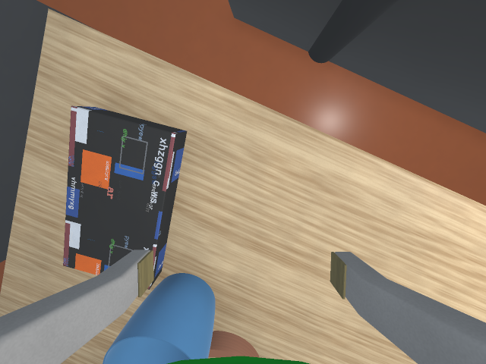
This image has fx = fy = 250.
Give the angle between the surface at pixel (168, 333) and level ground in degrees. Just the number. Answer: 90
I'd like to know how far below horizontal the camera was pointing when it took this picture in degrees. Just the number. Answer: 74
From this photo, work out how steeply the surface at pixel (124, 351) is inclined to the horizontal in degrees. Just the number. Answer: 88
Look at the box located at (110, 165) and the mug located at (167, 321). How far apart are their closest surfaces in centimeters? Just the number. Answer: 0.5
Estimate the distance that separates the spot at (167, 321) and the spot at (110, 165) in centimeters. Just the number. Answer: 13.7
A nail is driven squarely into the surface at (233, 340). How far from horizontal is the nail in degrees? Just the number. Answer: 0
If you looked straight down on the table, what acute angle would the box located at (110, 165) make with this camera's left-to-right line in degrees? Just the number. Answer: 76
